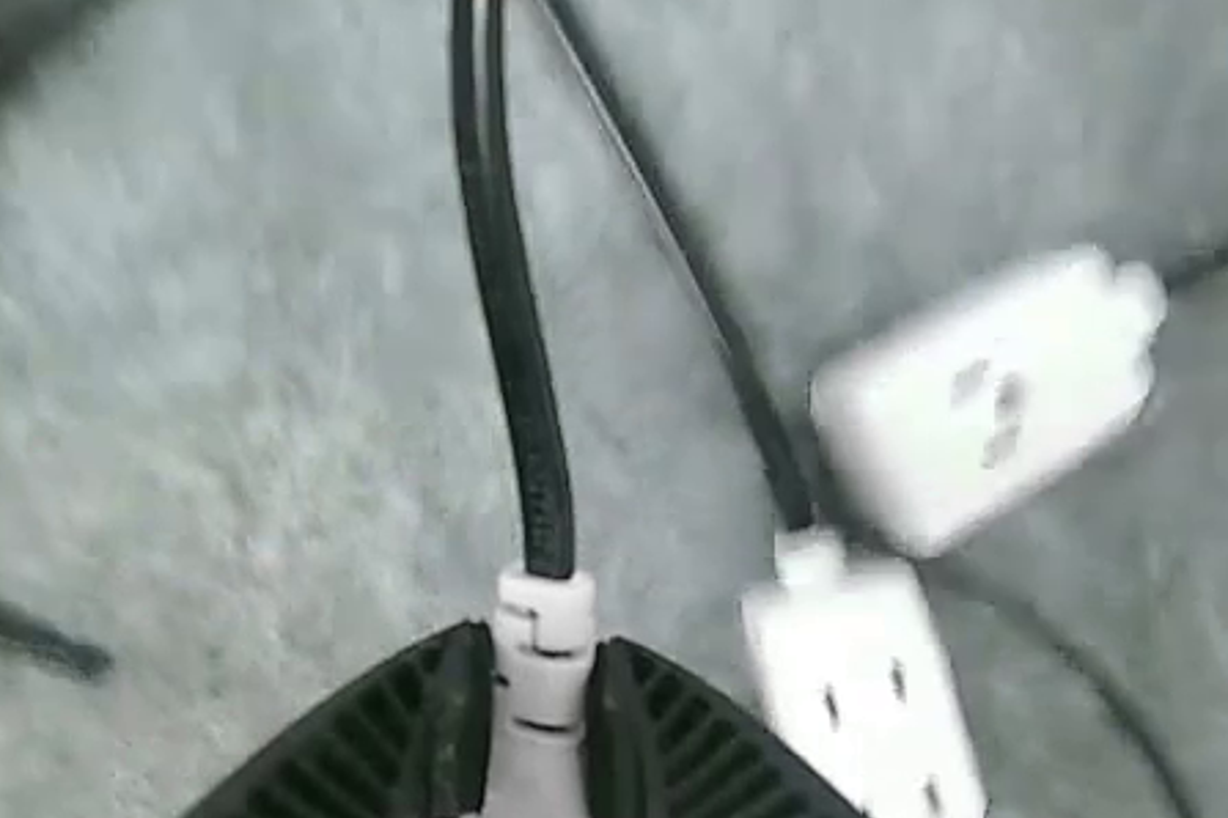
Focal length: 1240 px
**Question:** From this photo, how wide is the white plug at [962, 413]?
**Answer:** 3.3 cm

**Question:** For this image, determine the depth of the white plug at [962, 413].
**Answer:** 19.7 cm

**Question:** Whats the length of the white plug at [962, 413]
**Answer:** 5.8 cm

